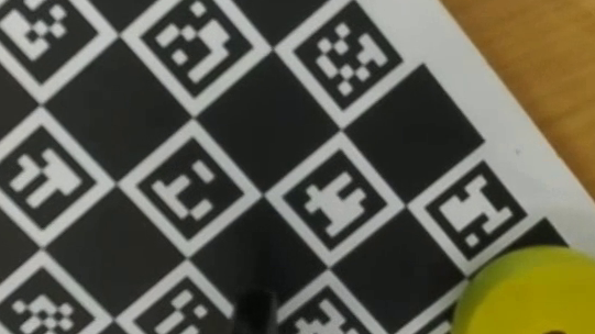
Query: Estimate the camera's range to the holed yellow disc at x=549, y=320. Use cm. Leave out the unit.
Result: 15.2
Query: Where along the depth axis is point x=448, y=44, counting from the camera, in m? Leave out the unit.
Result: 0.151
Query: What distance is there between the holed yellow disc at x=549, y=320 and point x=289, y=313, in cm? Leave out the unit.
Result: 5.1
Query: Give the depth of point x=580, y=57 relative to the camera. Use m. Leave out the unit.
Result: 0.158
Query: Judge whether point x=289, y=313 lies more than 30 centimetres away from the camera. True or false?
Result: False
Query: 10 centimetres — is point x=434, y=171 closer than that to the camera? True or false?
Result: False
